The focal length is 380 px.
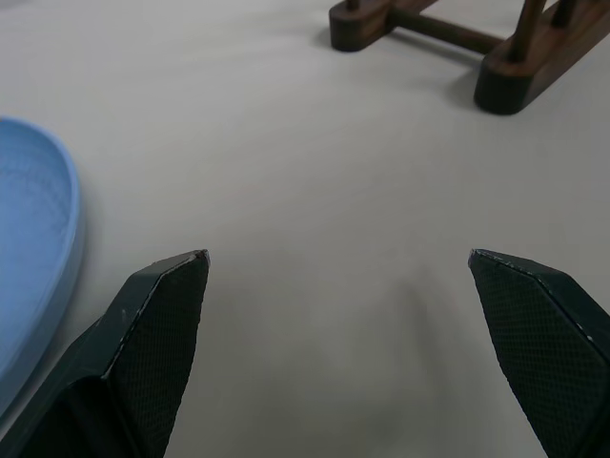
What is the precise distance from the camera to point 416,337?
0.113 meters

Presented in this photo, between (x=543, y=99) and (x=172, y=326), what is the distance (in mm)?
199

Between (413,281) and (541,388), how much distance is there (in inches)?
2.20

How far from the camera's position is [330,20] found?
220mm

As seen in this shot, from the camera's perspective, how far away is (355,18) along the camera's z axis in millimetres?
210

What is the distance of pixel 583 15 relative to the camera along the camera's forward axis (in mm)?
182

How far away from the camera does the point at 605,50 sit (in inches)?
7.89

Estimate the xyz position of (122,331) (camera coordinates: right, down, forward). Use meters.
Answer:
(-0.030, 0.017, 0.061)

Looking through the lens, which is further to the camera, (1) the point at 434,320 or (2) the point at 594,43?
(2) the point at 594,43

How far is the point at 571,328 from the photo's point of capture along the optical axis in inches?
2.50

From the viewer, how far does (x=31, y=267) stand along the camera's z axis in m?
0.150

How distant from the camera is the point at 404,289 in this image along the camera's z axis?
4.85 inches

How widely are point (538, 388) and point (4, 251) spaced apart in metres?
0.195

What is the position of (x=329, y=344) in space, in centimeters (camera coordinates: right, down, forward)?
(0.7, 3.5, 11.5)

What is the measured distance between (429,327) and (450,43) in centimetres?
16.4

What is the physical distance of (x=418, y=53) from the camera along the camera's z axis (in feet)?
0.710

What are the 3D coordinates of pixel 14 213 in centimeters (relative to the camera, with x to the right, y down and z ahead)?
(-13.2, -0.8, 16.8)

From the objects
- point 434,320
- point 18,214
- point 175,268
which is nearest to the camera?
point 175,268

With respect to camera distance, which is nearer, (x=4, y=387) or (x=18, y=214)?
(x=4, y=387)

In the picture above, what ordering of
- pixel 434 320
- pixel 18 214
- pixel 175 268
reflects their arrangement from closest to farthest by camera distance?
pixel 175 268 < pixel 434 320 < pixel 18 214

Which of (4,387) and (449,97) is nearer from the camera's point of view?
(4,387)

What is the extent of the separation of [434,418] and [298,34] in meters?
0.237

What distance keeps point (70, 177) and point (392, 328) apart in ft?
0.470
